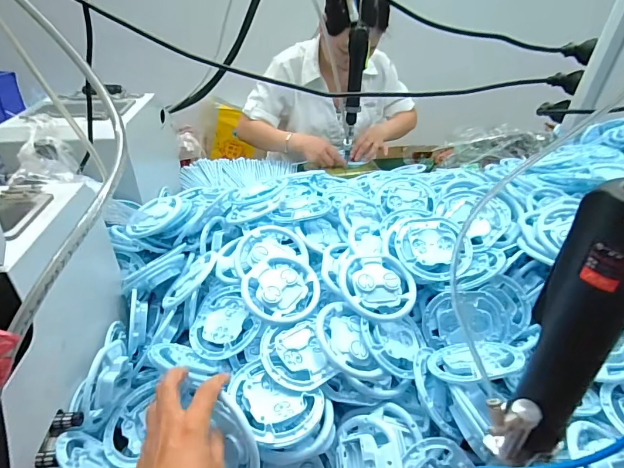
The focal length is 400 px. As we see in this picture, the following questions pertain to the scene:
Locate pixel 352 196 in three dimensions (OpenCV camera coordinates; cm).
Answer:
(7.2, -6.8, 71.6)

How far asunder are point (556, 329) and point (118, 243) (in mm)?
617

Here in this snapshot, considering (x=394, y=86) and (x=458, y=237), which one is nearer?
(x=458, y=237)

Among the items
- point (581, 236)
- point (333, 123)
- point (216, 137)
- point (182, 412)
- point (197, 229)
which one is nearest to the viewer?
point (581, 236)

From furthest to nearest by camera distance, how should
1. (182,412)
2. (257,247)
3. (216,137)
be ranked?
(216,137) > (257,247) > (182,412)

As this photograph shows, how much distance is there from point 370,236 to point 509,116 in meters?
0.767

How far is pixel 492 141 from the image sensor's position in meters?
1.116

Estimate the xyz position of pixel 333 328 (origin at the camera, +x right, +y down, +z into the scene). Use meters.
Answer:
(0.027, 0.119, 0.501)

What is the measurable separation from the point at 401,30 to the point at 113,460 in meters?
1.233

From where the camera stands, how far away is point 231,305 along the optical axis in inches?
21.55

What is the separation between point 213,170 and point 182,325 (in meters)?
0.595

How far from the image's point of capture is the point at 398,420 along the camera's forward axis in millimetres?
467

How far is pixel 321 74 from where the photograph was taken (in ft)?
3.735

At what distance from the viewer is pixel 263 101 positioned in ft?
3.890

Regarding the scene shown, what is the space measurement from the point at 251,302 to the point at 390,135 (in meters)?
0.874

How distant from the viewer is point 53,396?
41.5cm

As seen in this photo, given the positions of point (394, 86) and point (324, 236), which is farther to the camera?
point (394, 86)

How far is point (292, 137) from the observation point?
1144 mm

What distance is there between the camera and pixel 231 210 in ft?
2.236

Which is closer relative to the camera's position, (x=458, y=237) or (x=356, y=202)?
(x=458, y=237)

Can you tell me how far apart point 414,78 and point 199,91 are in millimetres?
672

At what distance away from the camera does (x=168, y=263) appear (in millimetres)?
604

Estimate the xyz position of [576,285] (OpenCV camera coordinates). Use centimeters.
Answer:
(14.0, 2.7, 21.1)
